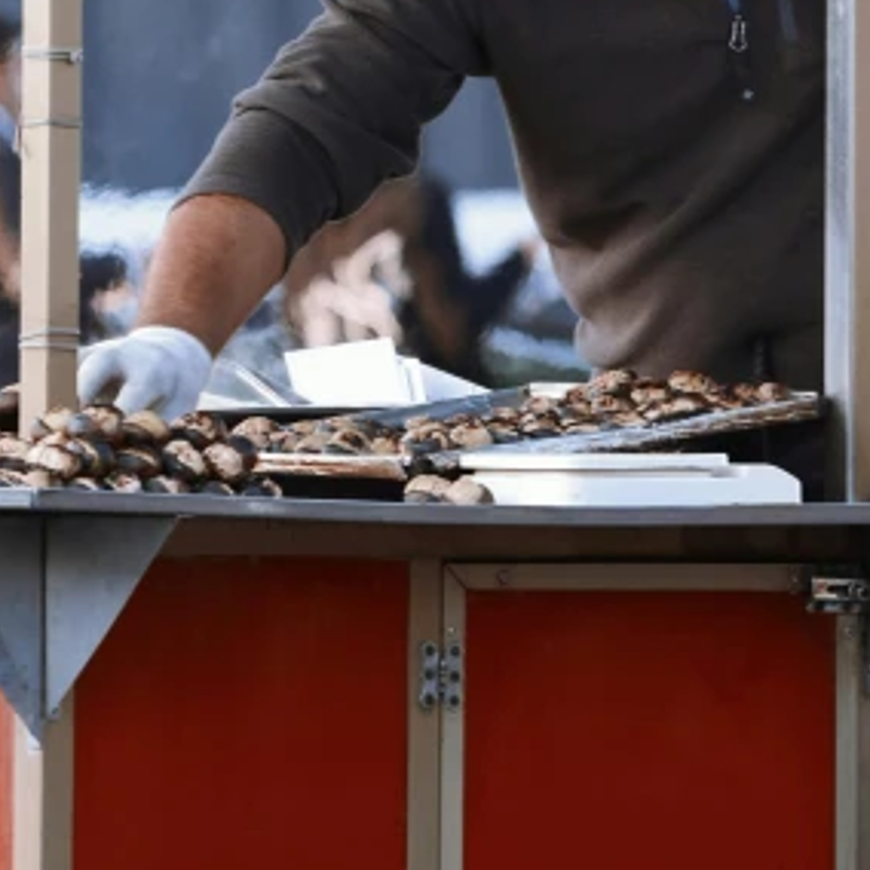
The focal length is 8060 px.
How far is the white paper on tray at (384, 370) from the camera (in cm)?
1159.4
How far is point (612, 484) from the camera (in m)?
9.039
